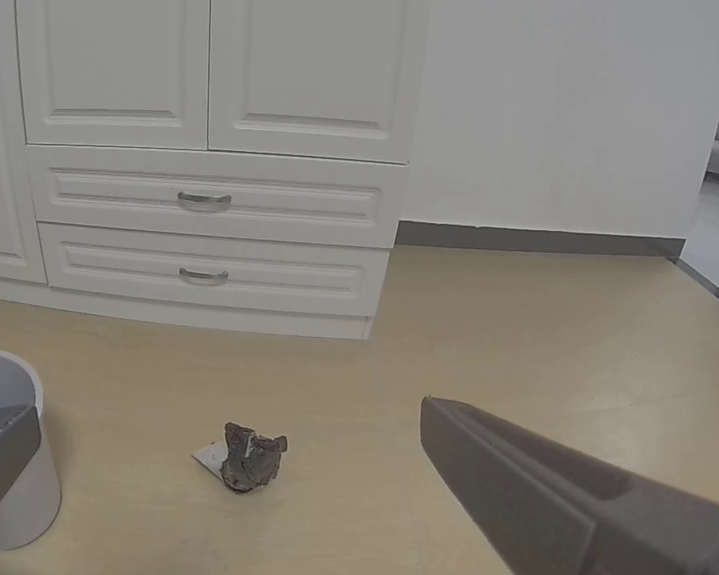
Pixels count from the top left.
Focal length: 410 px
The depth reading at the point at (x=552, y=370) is one hundred eight centimetres.
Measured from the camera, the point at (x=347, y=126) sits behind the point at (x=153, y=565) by twenty-five centimetres.
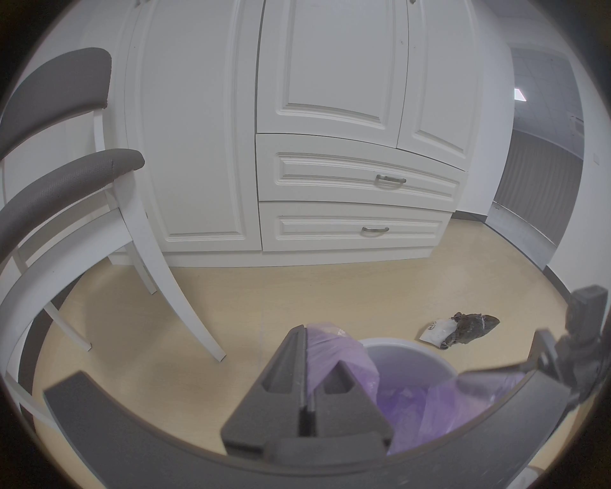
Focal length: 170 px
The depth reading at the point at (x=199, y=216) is forty-six centimetres.
